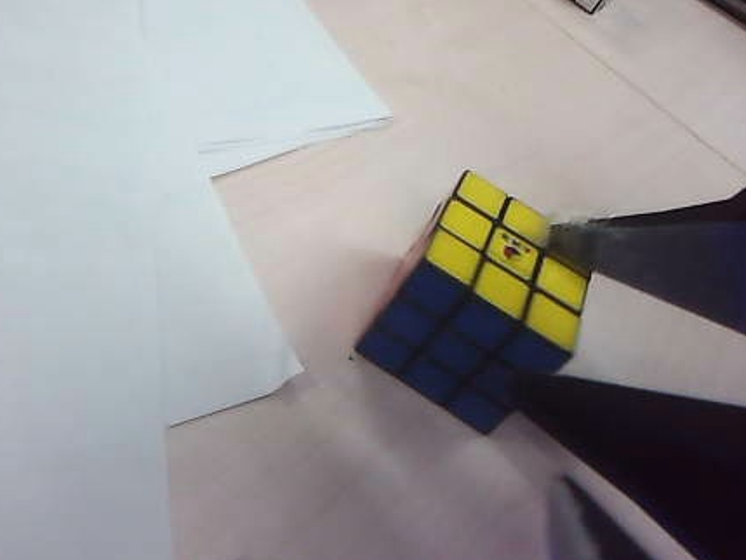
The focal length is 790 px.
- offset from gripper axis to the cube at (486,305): 6 centimeters to the right, 8 centimeters down
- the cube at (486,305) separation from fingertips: 17 centimeters
